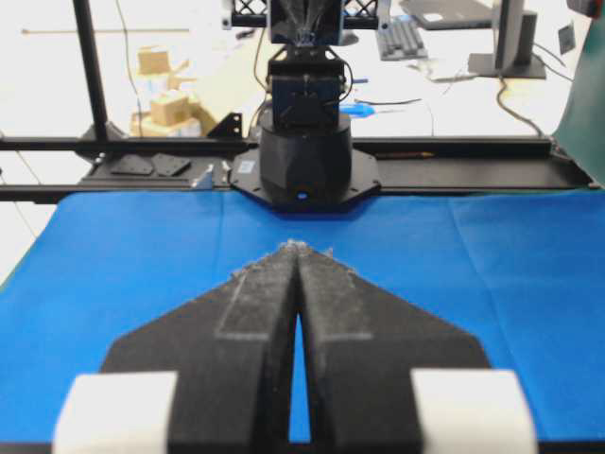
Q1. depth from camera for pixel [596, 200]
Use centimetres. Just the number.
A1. 78.2

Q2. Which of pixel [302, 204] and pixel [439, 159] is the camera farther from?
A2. pixel [439, 159]

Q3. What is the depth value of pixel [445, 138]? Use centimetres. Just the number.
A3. 90.3

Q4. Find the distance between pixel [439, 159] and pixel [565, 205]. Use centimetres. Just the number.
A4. 19.2

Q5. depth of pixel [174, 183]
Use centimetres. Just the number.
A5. 83.5

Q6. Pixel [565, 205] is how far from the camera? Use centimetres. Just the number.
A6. 77.2

